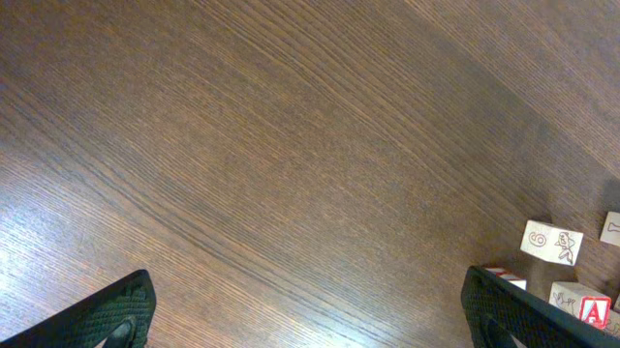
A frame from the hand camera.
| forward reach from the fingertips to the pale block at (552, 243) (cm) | 14.7 |
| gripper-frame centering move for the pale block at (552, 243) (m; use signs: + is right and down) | [+0.210, +0.100] |
